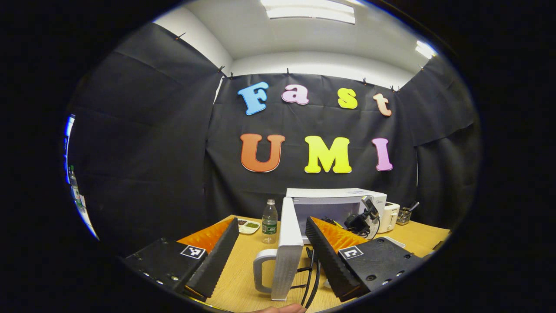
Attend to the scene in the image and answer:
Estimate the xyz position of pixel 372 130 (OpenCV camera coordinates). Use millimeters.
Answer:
(749, -251, 870)

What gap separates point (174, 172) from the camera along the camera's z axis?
630 mm

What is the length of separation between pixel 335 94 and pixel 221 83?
0.988 meters

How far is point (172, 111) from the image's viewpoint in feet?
1.979

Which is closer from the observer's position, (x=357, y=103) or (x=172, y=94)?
(x=172, y=94)

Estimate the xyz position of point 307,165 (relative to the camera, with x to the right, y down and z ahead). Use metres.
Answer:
(0.206, 0.049, 0.881)

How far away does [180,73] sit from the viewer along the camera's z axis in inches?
23.04

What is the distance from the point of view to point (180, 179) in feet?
2.148

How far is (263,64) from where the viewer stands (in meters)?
1.375

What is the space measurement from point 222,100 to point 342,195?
1085 millimetres

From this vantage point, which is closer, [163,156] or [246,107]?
[163,156]

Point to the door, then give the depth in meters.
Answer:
(289,248), 0.121 meters

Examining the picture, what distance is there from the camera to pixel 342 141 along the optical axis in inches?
35.31

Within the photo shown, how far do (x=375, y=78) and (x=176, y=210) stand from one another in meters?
2.223

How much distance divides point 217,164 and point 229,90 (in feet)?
2.352

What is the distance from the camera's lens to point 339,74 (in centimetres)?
112.1

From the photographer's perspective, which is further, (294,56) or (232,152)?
(294,56)

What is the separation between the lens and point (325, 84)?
3.270 ft
